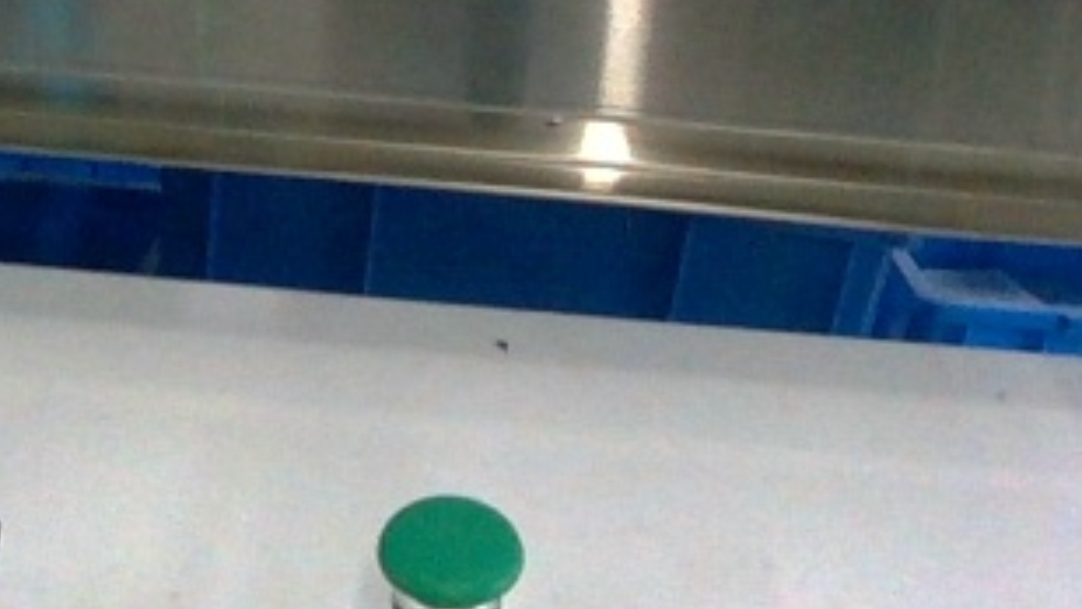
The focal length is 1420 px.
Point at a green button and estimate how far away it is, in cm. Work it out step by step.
Pixel: (449, 547)
Edges: (379, 554), (523, 554)
Apparent size = 523 − 379 = 144 px
True size ≈ 3.7 cm
Distance from the camera = focal length × true size / apparent size = 1420 × 3.7 / 144 = 36.5 cm
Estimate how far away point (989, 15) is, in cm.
46.8
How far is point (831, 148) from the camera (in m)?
0.496
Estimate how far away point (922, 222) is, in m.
0.509
